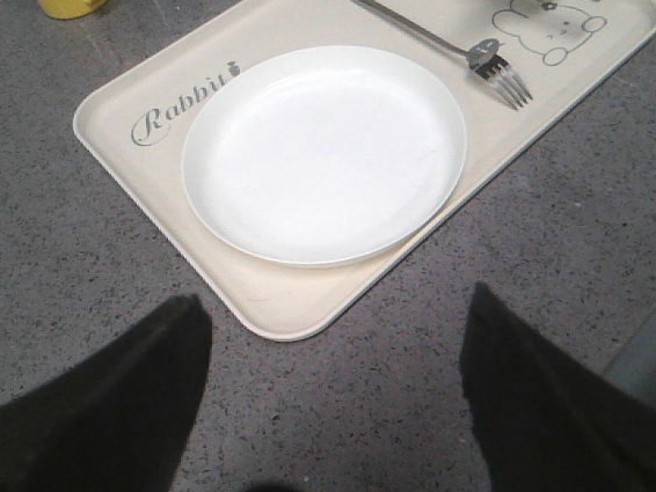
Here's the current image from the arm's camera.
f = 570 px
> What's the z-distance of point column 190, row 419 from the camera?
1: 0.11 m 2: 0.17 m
1
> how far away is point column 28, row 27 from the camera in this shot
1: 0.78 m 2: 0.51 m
2
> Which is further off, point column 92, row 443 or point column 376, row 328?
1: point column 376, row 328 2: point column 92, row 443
1
